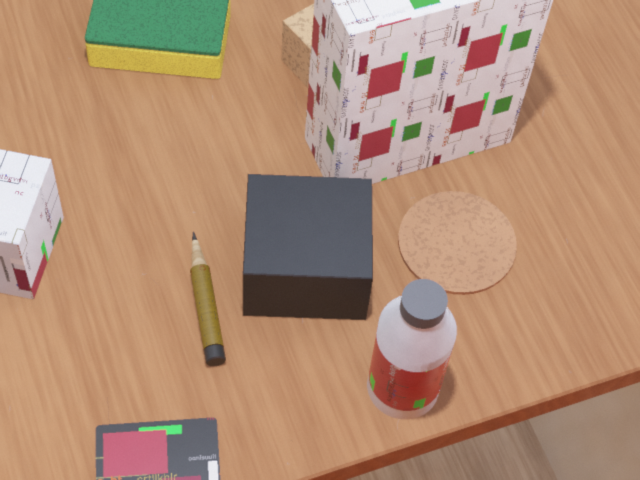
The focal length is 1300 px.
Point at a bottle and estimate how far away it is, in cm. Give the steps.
Pixel: (411, 351)
Edges: (375, 340), (449, 357)
Span in the image = √((449 − 375)² + (357 − 340)²) = 76 px
Actual span ≈ 5.1 cm
Depth = focal length × actual span ÷ span in the image = 1300 × 5.1 ÷ 76 = 87.2 cm
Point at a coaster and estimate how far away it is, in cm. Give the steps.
Pixel: (457, 242)
Edges: (404, 216), (510, 267)
Span in the image = √((510 − 404)² + (267 − 216)²) = 118 px
Actual span ≈ 9.2 cm
Depth = focal length × actual span ÷ span in the image = 1300 × 9.2 ÷ 118 = 101.4 cm
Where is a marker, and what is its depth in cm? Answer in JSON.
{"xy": [206, 307], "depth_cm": 95.9}
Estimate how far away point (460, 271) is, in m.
0.999
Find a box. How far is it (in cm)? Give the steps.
Pixel: (308, 247)
Edges: (306, 317), (311, 176)
Span in the image = √((311 − 306)² + (317 − 176)²) = 141 px
Actual span ≈ 10.5 cm
Depth = focal length × actual span ÷ span in the image = 1300 × 10.5 ÷ 141 = 96.8 cm
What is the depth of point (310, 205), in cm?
95.3
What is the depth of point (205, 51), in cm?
106.0
